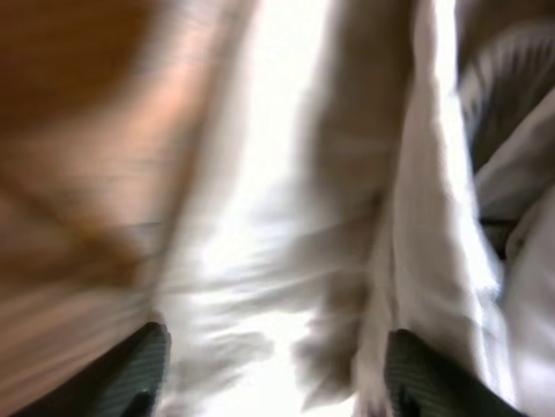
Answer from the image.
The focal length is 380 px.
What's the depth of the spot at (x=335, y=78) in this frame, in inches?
3.8 in.

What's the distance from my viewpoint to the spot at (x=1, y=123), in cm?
7.4 cm.

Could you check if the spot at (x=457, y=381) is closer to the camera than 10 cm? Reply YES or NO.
YES.

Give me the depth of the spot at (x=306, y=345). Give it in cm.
15.5 cm.

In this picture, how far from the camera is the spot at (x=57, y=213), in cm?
8.6 cm.

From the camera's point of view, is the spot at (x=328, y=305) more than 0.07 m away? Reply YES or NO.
YES.

